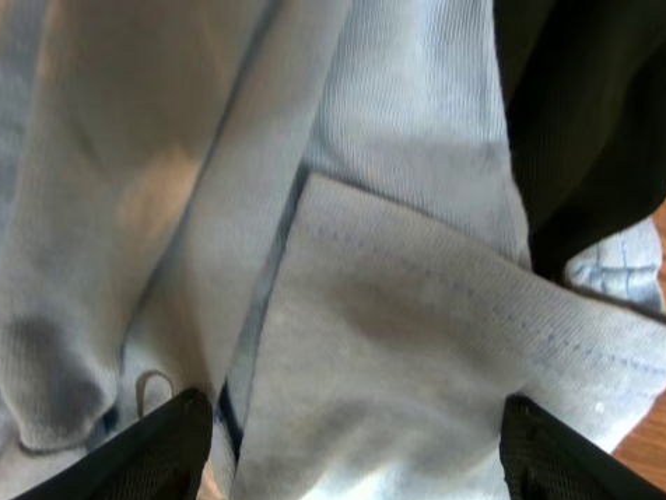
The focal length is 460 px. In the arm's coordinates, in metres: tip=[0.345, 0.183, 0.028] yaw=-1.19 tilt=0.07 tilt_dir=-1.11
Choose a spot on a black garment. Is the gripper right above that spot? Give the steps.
Black garment: pixel (607, 62)
Going straight down, the gripper lands at: (354, 390)
Offset right in the picture ≈ 0.050 m
Offset up in the picture ≈ 0.067 m
Picture right, in the arm's axes = (cos(yaw), sin(yaw)) = (cos(-1.19), sin(-1.19)) = (0.372, -0.928)
Picture up, in the arm's axes = (-sin(yaw), cos(yaw)) = (0.928, 0.372)
Move = offset right * picture right + offset up * picture up = 0.050 * (0.372, -0.928) + 0.067 * (0.928, 0.372) = (0.081, -0.021) m
Target = tip + move = (0.345, 0.183) + (0.081, -0.021) = (0.426, 0.162) m
Length of the move = sqrt(0.081^2 + (-0.021)^2) = 0.084 m
Lined up (within 0.02 m)? 0.084 >= 0.02, so no
